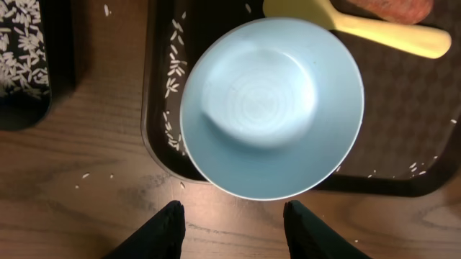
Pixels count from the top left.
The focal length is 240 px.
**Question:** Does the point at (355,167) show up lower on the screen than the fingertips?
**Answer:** No

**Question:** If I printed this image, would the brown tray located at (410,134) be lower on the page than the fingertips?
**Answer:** No

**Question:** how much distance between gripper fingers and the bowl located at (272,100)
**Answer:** 11.6 cm

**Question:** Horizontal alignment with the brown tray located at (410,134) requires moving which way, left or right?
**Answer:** Right

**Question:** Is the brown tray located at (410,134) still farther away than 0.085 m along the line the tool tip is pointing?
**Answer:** Yes

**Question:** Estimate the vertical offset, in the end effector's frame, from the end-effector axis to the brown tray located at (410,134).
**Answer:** 2.8 cm down

